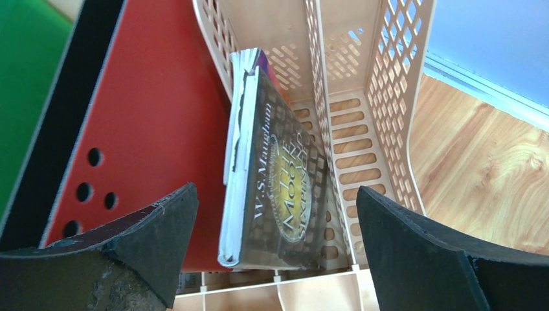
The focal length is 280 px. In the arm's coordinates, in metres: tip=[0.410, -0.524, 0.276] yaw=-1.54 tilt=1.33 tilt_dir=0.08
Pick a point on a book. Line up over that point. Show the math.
Book: at (273, 223)
Going straight down, the gripper lands at: (304, 237)
Error right in the picture: about -0.018 m
Error up in the picture: about 0.001 m
Picture right, in the arm's axes = (cos(yaw), sin(yaw)) = (cos(-1.54), sin(-1.54)) = (0.031, -1.000)
Picture up, in the arm's axes = (-sin(yaw), cos(yaw)) = (1.000, 0.031)
Move = error right * picture right + error up * picture up = -0.018 * (0.031, -1.000) + 0.001 * (1.000, 0.031) = (0.000, 0.018) m
Goal = tip + move = (0.410, -0.524) + (0.000, 0.018) = (0.410, -0.506) m
Distance to move = sqrt(0.000^2 + 0.018^2) = 0.018 m
Lined up already (within 0.02 m)? 0.018 < 0.02, so yes
